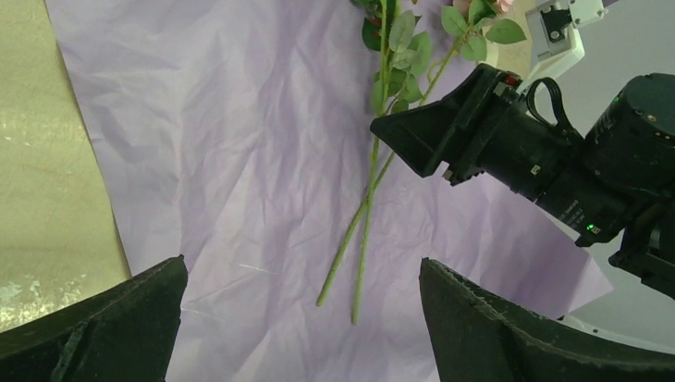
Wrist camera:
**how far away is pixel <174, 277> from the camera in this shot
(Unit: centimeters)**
13.0

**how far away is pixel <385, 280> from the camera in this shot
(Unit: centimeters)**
47.4

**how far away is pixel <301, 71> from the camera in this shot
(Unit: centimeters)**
36.1

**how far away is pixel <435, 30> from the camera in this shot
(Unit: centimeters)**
52.3

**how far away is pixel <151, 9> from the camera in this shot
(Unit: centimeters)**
26.0

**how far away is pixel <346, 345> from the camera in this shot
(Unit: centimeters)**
43.3

